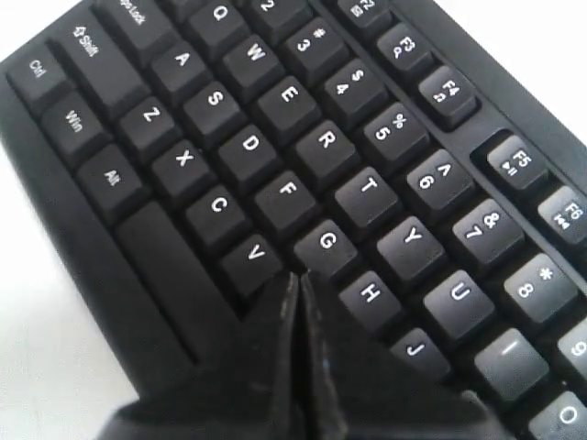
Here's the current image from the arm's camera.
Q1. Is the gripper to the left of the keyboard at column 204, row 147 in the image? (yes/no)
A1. No.

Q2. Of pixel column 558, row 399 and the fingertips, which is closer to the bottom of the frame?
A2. Pixel column 558, row 399.

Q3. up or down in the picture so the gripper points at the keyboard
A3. Up.

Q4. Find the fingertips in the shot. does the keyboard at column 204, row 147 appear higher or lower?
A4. Higher.

